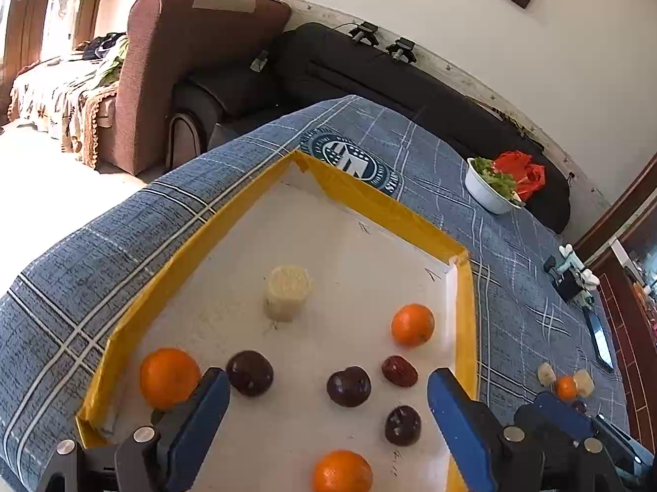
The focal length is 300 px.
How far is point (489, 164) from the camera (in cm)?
54.3
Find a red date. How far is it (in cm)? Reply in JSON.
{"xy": [399, 369], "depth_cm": 22.0}
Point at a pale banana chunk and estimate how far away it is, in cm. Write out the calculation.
Position in the image: (286, 291)
Opposite edges: (281, 322), (293, 265)
Span in the image = sqrt((293 - 281)^2 + (322 - 265)^2) = 58 px
Physical span: about 4.2 cm
Distance from the camera = focal length * physical span / span in the image = 300 * 4.2 / 58 = 21.7 cm
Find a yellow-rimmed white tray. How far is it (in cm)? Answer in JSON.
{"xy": [464, 302], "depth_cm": 28.1}
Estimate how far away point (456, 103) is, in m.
1.232
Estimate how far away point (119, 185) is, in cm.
113.2
